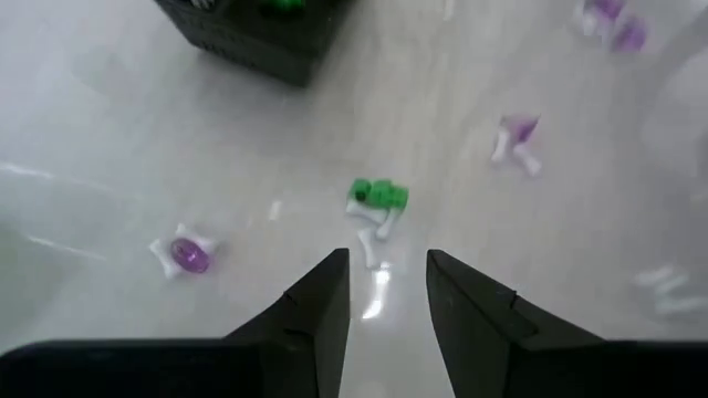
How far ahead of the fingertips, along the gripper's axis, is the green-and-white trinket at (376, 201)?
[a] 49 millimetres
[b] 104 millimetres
b
